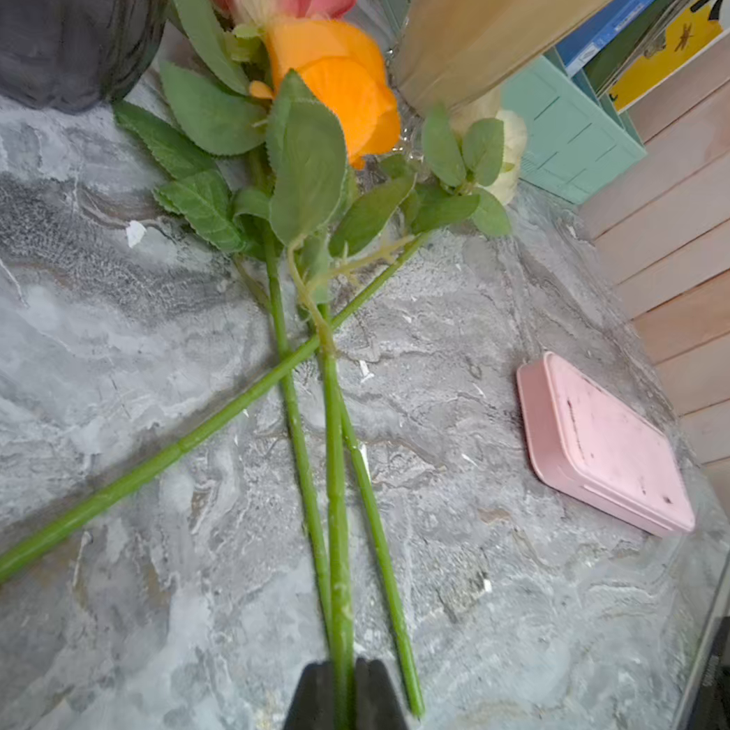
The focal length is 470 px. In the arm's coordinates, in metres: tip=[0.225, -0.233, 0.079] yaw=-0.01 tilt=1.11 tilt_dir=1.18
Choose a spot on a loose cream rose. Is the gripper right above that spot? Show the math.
Loose cream rose: at (509, 149)
Going straight down, the gripper lands at: (344, 676)
Offset right in the picture ~ 0.174 m
Offset up in the picture ~ 0.342 m
Picture right, in the arm's axes = (cos(yaw), sin(yaw)) = (cos(-0.01), sin(-0.01)) = (1.000, -0.010)
Picture up, in the arm's axes = (-sin(yaw), cos(yaw)) = (0.010, 1.000)
Move = offset right * picture right + offset up * picture up = 0.174 * (1.000, -0.010) + 0.342 * (0.010, 1.000) = (0.177, 0.340) m
Goal = tip + move = (0.225, -0.233) + (0.177, 0.340) = (0.402, 0.107) m
Length of the move = sqrt(0.177**2 + 0.340**2) = 0.383 m
Lined up (within 0.02 m)? 0.383 >= 0.02, so no
